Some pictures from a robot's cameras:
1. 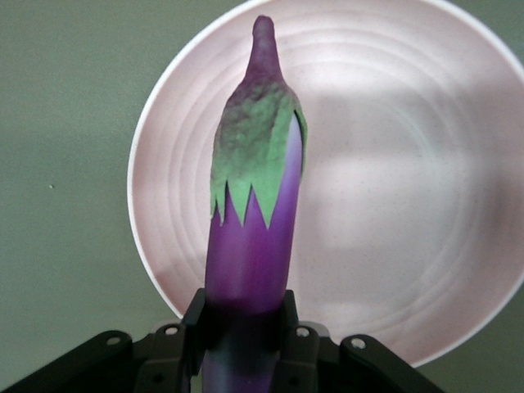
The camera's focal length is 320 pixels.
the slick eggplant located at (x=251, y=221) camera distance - 114 millimetres
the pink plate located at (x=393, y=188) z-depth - 168 millimetres
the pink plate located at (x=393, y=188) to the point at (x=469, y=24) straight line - 79 millimetres
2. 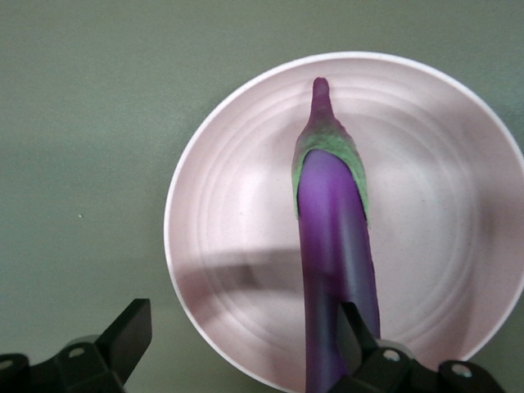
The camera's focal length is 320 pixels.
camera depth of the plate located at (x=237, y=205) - 193 millimetres
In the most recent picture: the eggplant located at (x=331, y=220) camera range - 143 millimetres
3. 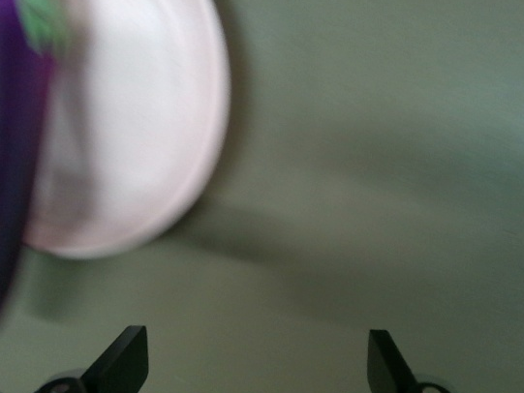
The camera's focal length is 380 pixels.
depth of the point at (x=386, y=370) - 118 millimetres
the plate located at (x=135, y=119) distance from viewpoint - 219 millimetres
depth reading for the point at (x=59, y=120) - 225 millimetres
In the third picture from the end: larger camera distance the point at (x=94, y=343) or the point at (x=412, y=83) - the point at (x=412, y=83)
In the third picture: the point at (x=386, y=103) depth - 204 millimetres
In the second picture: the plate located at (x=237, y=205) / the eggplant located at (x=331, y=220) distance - 69 millimetres
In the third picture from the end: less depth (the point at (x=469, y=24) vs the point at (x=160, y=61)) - the point at (x=469, y=24)
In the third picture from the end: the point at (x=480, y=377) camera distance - 197 millimetres
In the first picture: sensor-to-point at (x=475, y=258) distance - 168 millimetres
